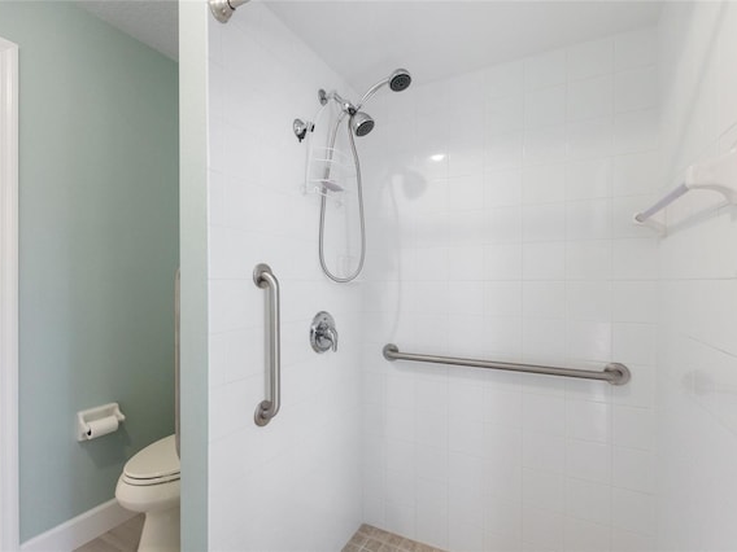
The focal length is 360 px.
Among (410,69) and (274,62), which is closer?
(274,62)

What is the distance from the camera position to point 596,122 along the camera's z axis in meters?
1.39

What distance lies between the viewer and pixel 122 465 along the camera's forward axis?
71.7 inches

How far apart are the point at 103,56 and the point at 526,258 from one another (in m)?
2.14

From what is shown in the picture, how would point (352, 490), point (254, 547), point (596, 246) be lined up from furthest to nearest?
point (352, 490) > point (596, 246) > point (254, 547)

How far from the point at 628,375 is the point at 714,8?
1108mm

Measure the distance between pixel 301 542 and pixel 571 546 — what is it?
106 cm

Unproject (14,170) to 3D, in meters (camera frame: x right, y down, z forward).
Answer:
(-1.40, -0.42, 1.43)

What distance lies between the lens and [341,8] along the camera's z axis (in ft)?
4.13

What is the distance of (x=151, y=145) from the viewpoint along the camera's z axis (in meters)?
1.92

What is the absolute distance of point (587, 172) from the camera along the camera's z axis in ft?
4.61

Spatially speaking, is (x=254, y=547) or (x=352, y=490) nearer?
(x=254, y=547)

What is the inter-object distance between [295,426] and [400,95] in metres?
1.53

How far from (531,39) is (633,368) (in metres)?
1.29

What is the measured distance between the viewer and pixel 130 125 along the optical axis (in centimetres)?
183

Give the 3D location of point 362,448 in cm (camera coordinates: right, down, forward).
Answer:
(-3, 87, 182)

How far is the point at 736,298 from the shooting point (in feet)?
2.36

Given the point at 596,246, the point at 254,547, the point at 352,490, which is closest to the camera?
the point at 254,547

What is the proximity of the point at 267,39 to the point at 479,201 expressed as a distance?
102 centimetres

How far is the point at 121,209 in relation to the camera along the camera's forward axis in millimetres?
1802

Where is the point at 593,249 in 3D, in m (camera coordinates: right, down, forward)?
(0.86, -0.10, 1.40)

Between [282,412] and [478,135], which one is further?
[478,135]

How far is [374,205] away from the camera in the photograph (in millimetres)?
1781
